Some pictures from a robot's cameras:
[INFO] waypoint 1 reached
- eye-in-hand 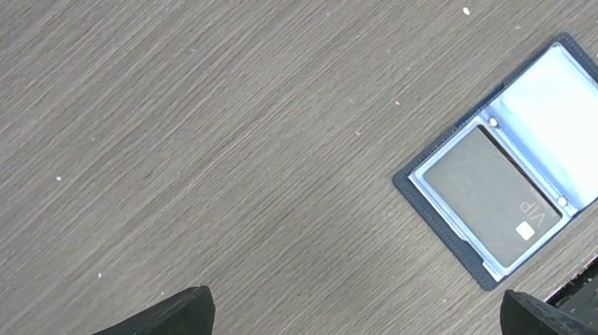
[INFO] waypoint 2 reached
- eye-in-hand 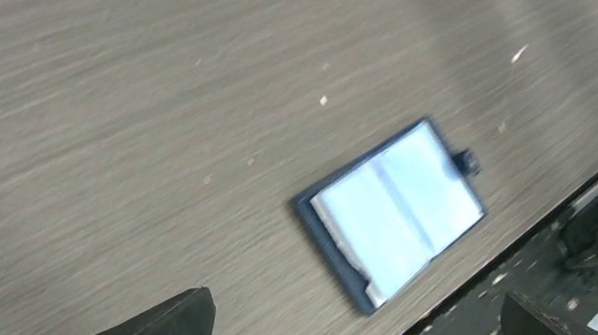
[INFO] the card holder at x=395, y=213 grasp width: 10.0cm
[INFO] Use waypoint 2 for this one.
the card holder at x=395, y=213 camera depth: 39.3cm
